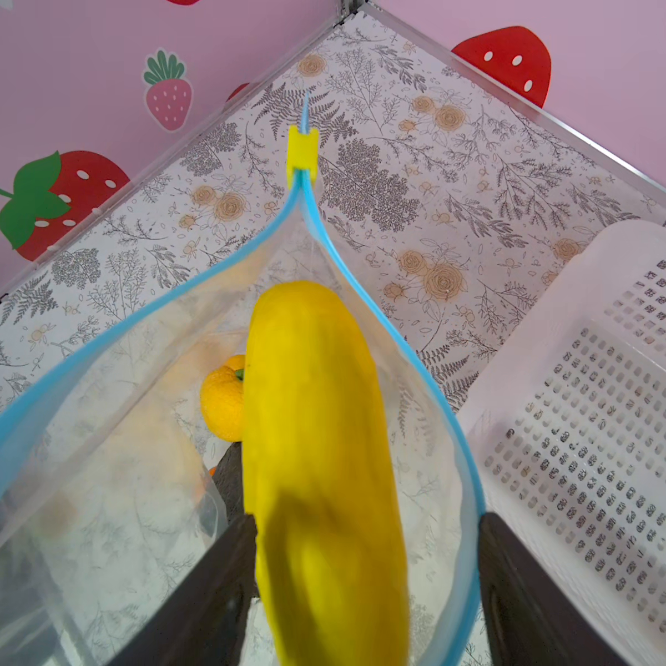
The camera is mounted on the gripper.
Question: If this image is rotated 90 degrees counterclockwise, would the yellow fruit near (222, 384) end up above or below the gripper?
Answer: below

Question: Towing the yellow fruit near (222, 384) and the yellow vegetable near (318, 475) away from the lens together, is the yellow vegetable near (318, 475) the trailing one?
Answer: yes

